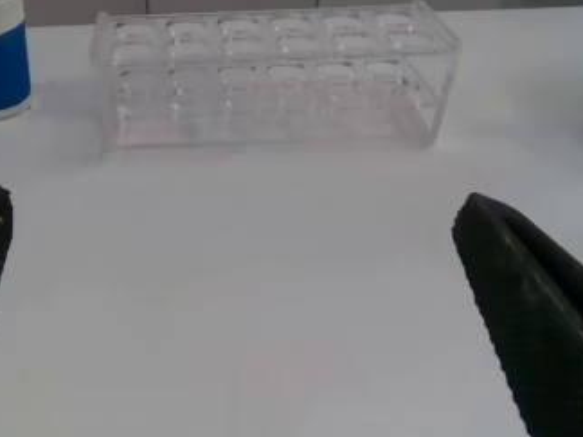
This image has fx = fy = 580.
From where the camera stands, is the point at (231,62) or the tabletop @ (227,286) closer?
The tabletop @ (227,286)

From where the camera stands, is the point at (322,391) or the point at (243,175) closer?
The point at (322,391)

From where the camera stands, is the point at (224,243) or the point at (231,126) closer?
The point at (224,243)

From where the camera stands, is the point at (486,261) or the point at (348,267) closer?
The point at (486,261)

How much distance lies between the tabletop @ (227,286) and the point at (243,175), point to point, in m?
Approximately 0.101 m

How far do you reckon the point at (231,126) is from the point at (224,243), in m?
Approximately 0.108 m

